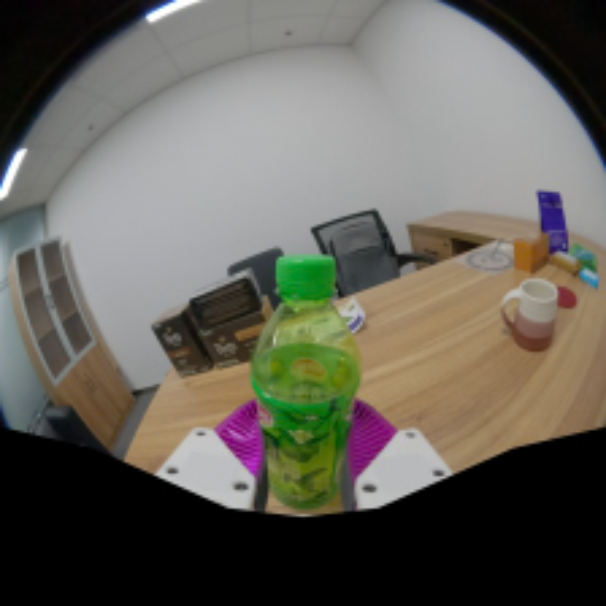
[INFO] the worktop seen at (447, 366) z distance from camera: 0.270 metres
[INFO] the bottle seen at (304, 385) z distance from camera: 0.089 metres
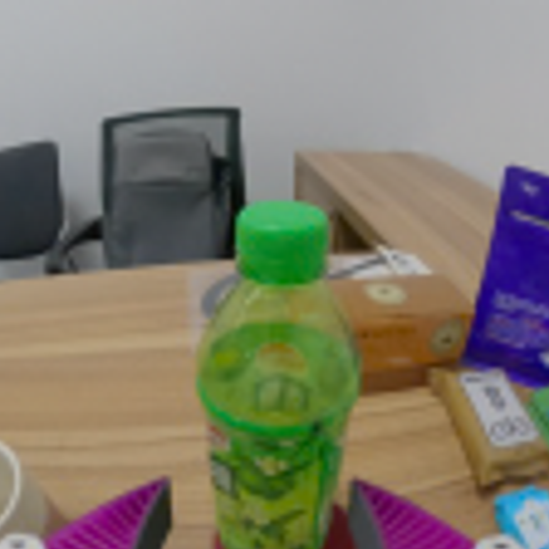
[INFO] the wooden table seen at (75, 384) z distance from camera: 0.350 metres
[INFO] the green bottle seen at (276, 443) z distance from camera: 0.146 metres
